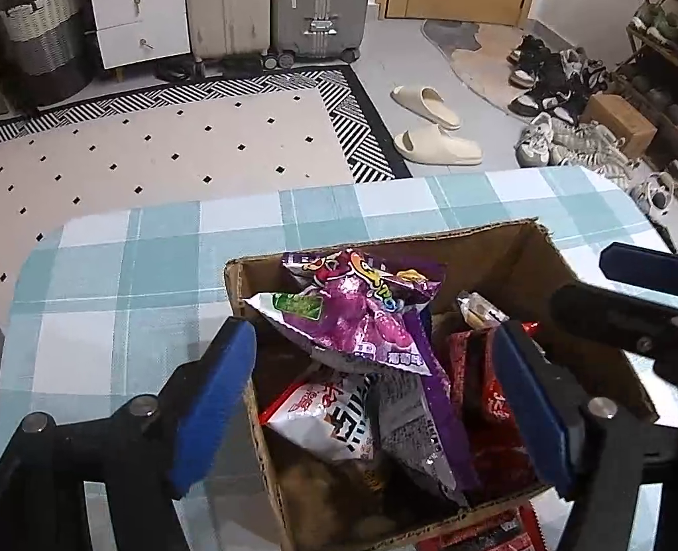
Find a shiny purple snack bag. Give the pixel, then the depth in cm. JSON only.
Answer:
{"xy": [372, 325], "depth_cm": 19.4}

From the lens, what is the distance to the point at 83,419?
0.860 ft

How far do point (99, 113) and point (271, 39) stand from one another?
72.9 centimetres

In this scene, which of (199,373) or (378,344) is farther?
(378,344)

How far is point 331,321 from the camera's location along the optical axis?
19.5 cm

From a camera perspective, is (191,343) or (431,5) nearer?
(191,343)

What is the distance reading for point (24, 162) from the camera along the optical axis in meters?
1.097

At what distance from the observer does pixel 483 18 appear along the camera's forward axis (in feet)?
6.590

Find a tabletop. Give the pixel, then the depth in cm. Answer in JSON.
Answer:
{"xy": [120, 266], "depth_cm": 34.5}

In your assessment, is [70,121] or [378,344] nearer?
[378,344]

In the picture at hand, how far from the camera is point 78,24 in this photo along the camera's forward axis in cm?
113.9

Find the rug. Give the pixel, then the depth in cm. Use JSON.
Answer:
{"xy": [120, 160], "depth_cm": 112.1}

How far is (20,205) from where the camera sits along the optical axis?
0.994m

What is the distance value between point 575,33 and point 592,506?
104.29 inches

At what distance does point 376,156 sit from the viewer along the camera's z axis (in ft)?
3.801

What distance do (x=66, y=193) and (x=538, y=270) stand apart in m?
1.268

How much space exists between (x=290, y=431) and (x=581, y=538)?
17.3 centimetres

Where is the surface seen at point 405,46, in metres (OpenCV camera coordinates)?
(0.299, -1.063, 1.677)

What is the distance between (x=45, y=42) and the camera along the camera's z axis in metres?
1.057

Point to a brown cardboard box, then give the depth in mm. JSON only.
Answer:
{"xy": [525, 252], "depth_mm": 267}

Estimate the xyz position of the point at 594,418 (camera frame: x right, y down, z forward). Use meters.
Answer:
(0.053, 0.033, 0.072)
